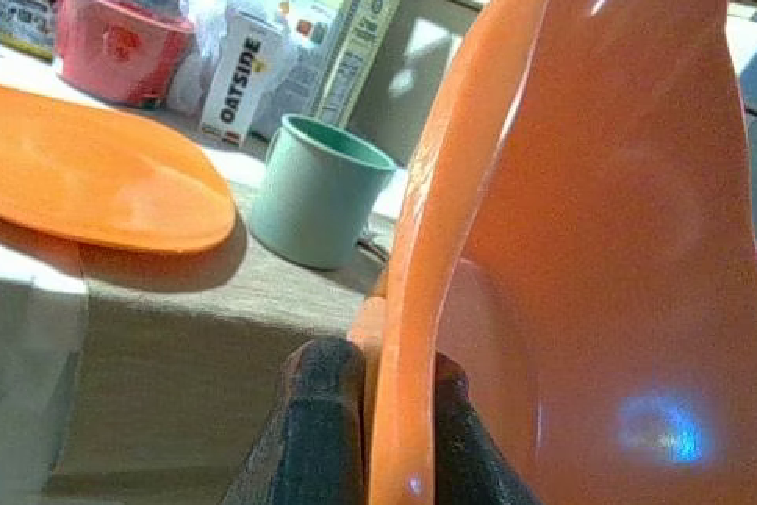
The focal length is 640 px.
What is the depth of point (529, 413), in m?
0.19
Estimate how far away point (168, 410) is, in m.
0.37
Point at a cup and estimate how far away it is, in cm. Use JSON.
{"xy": [324, 180], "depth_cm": 41.1}
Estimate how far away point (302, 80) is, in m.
0.65
